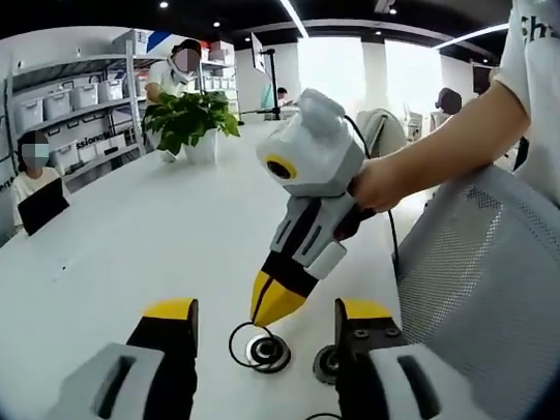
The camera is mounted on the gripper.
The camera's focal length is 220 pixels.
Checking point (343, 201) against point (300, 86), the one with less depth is point (343, 201).
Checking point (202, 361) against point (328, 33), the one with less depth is point (202, 361).
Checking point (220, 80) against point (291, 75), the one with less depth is point (220, 80).
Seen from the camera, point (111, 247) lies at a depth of 0.35 metres.
